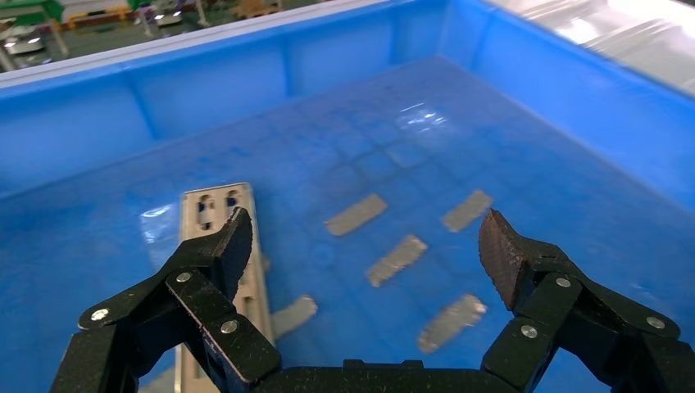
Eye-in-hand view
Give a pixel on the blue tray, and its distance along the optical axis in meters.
(206, 83), 0.31 m
